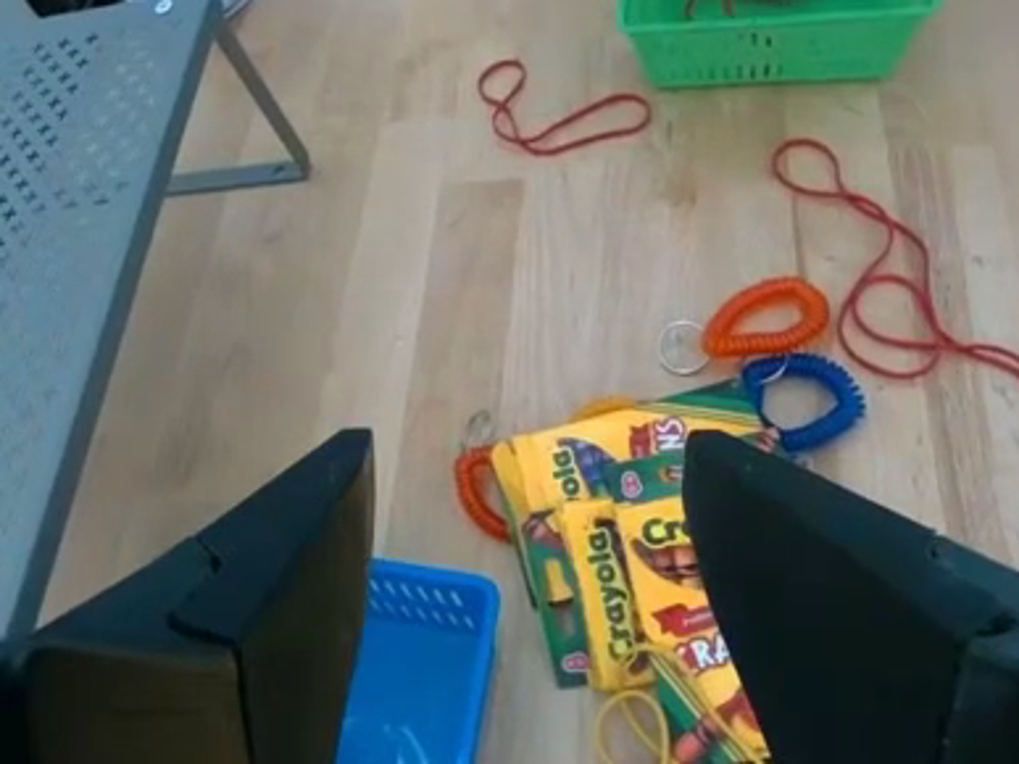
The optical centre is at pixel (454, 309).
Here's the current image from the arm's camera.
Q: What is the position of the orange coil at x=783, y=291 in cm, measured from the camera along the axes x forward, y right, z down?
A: 39.9, 15.4, -0.9
